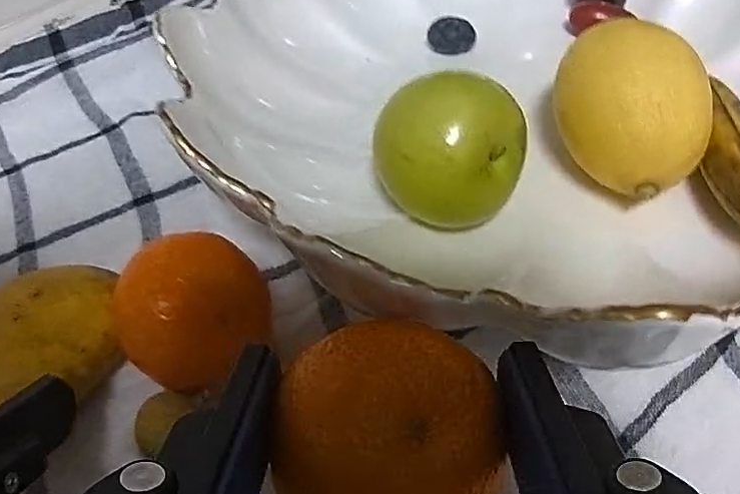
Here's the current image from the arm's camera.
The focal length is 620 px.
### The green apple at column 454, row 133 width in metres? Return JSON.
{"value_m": 0.046}

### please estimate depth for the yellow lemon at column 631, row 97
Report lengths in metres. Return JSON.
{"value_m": 0.176}

